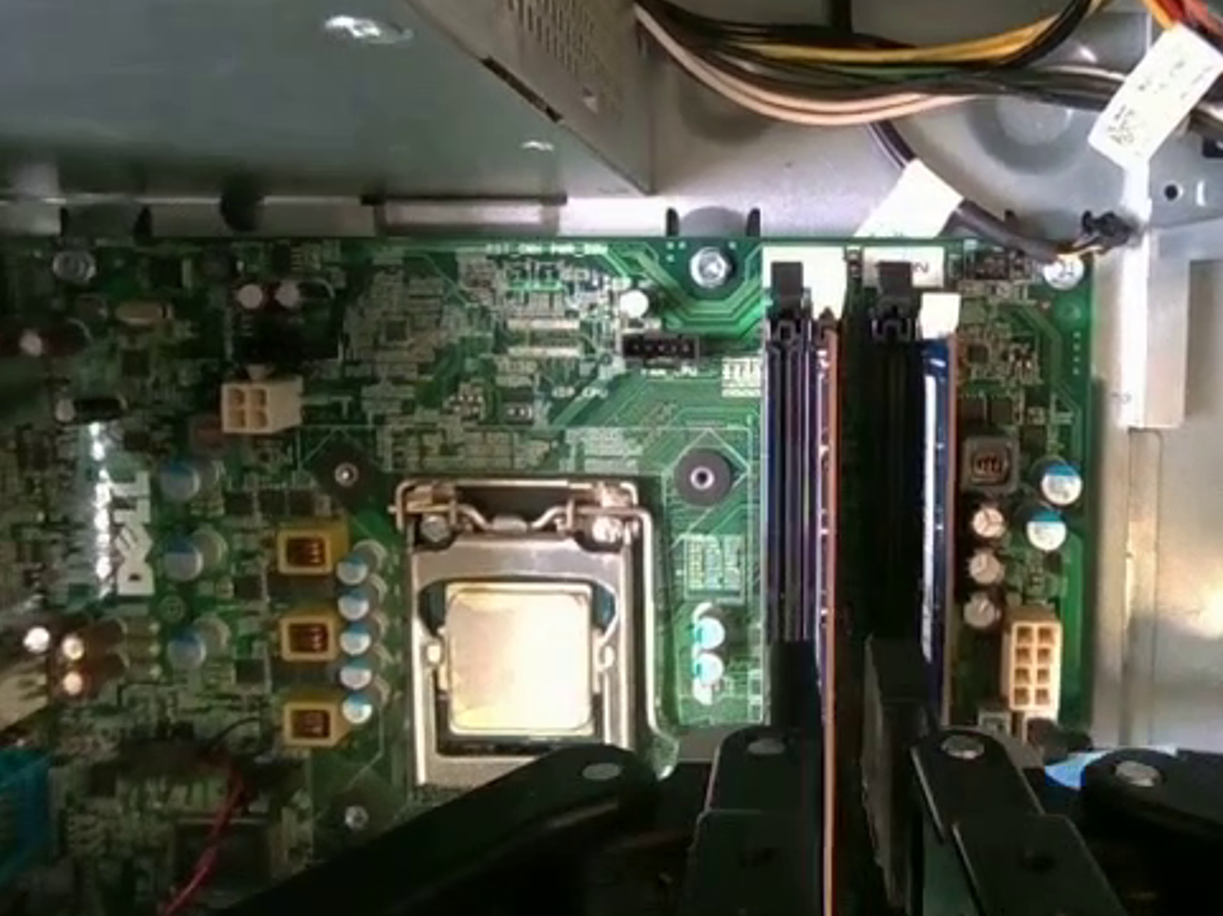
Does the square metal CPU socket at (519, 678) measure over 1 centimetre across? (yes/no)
Yes.
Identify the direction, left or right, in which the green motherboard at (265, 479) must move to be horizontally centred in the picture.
Right.
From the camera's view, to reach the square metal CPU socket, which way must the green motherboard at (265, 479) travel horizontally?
Right.
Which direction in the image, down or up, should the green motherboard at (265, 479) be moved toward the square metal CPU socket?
Down.
